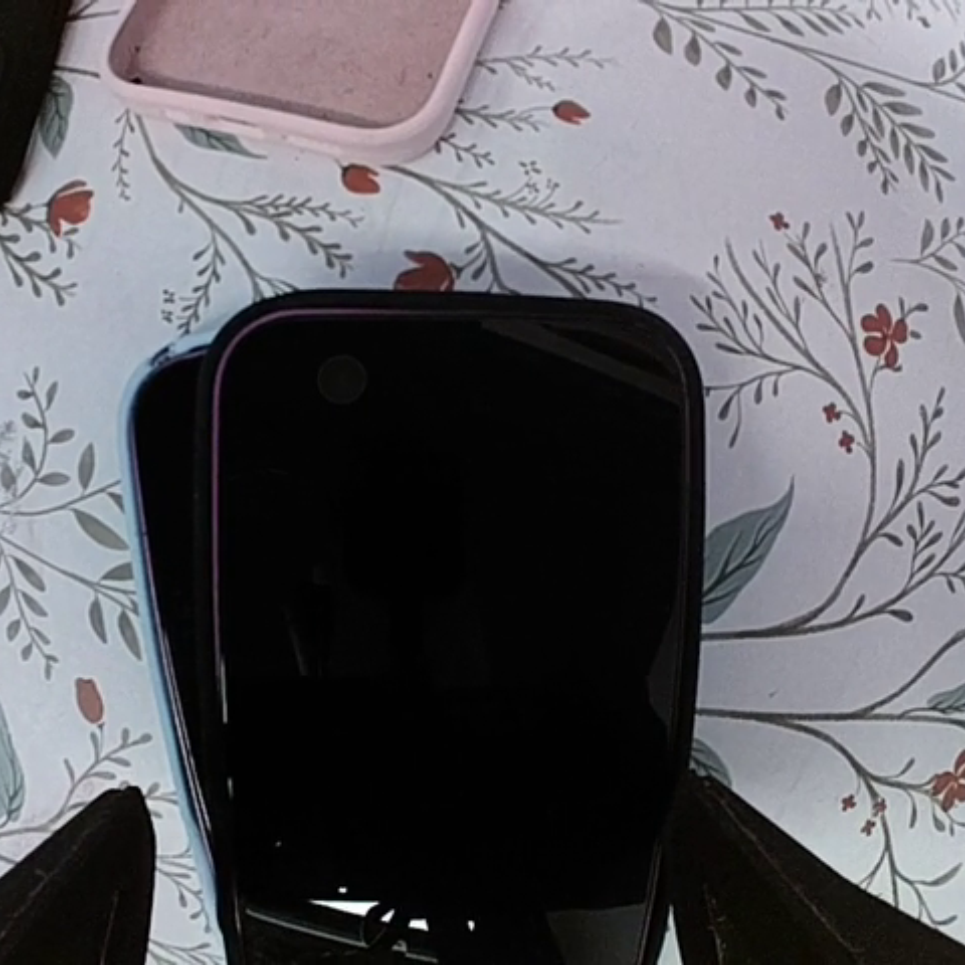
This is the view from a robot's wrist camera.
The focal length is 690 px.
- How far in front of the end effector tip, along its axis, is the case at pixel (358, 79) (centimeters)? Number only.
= 8
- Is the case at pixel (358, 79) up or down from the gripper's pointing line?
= up
